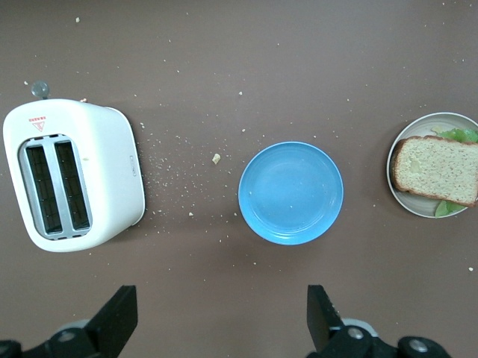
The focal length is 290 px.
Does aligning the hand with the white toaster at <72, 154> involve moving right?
No
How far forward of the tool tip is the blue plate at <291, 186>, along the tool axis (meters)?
0.402 meters.
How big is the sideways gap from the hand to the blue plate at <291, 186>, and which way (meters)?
0.107 meters to the right, more or less.
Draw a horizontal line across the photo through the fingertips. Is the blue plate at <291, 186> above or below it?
In the photo, the blue plate at <291, 186> is above the fingertips.
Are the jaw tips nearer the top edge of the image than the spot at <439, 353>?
Yes.
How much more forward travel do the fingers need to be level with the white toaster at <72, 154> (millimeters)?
Something like 271 millimeters.
